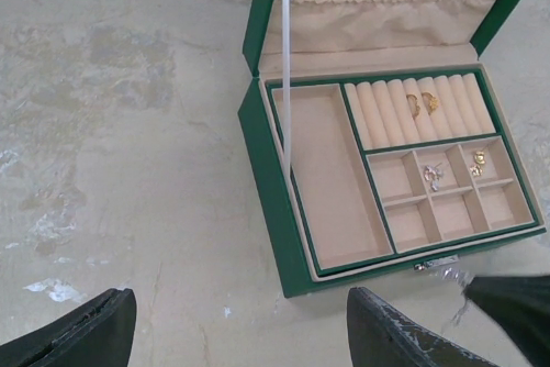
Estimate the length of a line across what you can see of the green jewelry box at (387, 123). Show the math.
Actual span ≈ 24.0 cm
Opposite edges: (240, 123), (506, 123)
Apparent span = 506 - 240 = 266 px
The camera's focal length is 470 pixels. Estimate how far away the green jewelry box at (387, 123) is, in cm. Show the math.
Distance = focal length * actual span / apparent span = 470 * 24.0 / 266 = 42.4 cm
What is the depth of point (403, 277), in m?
0.421
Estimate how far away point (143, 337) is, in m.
0.350
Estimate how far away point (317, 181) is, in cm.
37.8
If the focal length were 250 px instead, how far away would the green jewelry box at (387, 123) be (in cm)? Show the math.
Distance = focal length * actual span / apparent span = 250 * 24.0 / 266 = 22.6 cm
